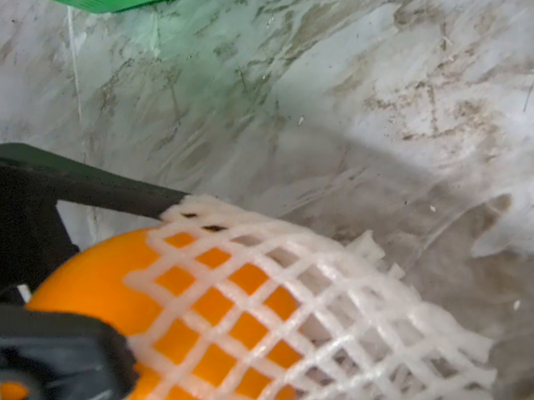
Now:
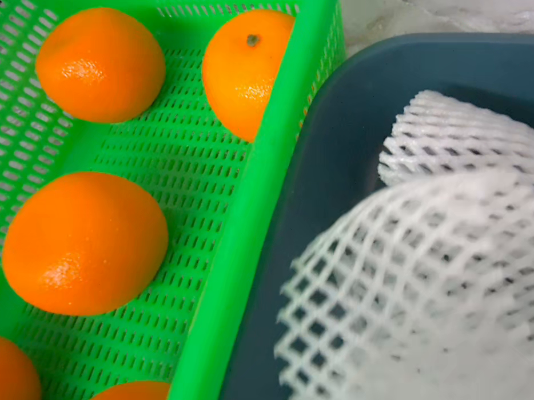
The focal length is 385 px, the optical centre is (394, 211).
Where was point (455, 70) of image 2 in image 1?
out of view
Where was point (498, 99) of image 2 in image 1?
out of view
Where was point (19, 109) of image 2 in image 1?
out of view
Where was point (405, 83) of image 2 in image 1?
out of view
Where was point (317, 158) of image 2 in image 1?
out of view
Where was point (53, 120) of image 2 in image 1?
out of view
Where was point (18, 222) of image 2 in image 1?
out of view
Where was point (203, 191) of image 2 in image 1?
out of view
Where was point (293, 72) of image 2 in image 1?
out of view
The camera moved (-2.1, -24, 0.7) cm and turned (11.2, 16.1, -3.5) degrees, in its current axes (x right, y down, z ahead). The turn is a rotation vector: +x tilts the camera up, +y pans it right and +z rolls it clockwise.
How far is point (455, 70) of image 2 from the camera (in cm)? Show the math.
Match in image 1: out of view, so can't triangulate
Depth ≈ 19.0 cm
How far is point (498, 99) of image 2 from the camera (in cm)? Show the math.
Match in image 1: out of view, so can't triangulate
Depth ≈ 19.7 cm
